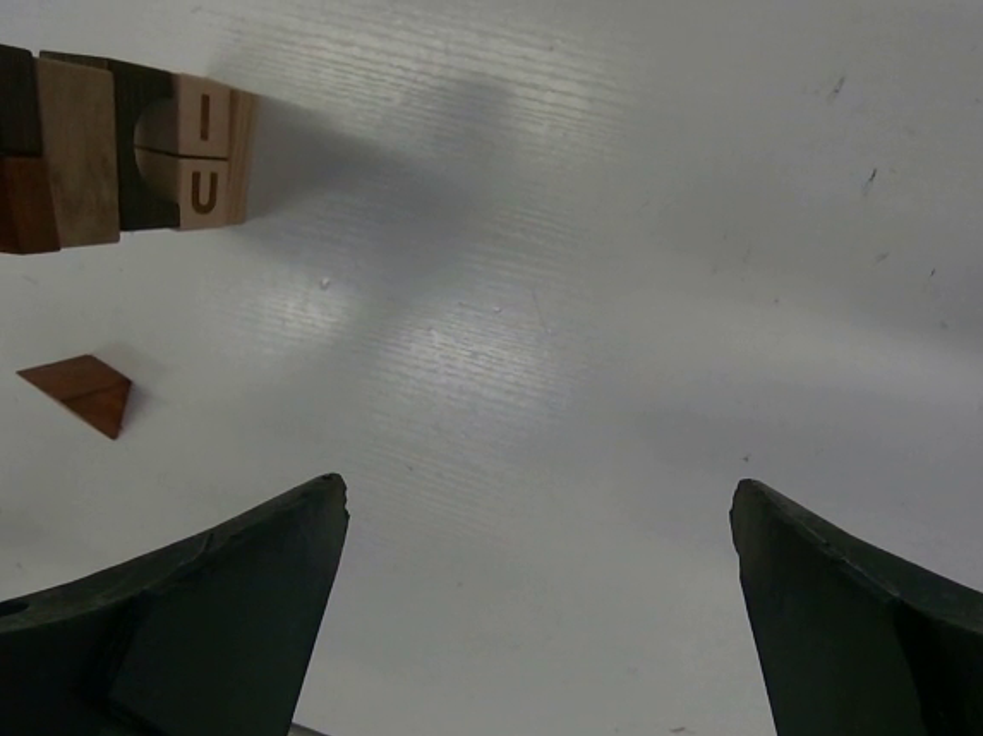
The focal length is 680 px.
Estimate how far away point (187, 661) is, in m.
0.09
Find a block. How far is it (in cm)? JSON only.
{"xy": [76, 93], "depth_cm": 22.1}
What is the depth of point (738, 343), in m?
0.28
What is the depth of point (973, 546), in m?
0.29
